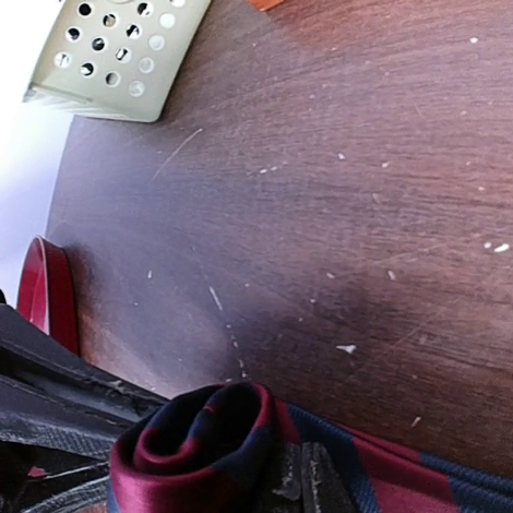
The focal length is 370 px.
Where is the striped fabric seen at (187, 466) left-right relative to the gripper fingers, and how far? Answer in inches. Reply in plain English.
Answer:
Just about 1.0 inches left.
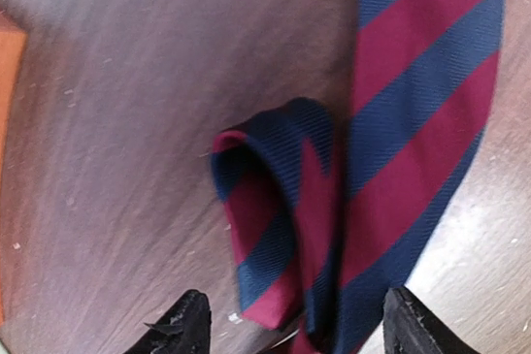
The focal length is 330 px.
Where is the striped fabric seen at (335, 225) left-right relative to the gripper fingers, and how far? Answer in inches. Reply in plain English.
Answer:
Just about 0.6 inches right.
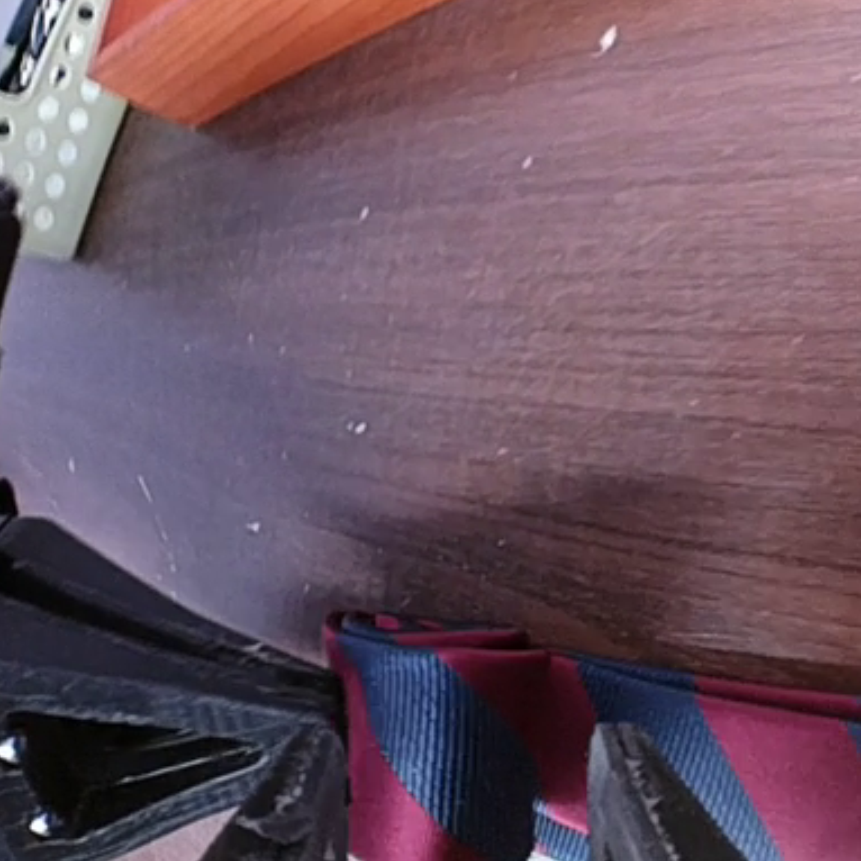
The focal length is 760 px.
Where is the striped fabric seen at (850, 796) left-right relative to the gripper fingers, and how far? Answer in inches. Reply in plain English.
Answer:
Just about 2.6 inches right.
